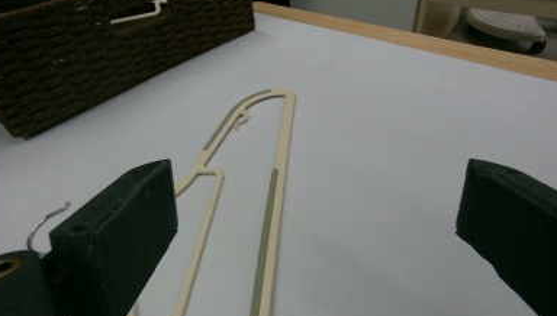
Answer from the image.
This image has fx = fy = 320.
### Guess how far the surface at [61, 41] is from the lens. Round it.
35 centimetres

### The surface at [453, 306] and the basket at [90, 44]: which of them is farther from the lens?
the basket at [90, 44]

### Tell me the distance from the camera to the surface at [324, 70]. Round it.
41 centimetres

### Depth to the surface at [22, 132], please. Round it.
36 centimetres

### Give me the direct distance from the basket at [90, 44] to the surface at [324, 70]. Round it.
28 centimetres

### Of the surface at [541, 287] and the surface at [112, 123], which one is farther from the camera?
the surface at [112, 123]

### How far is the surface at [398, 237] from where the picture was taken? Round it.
23 centimetres

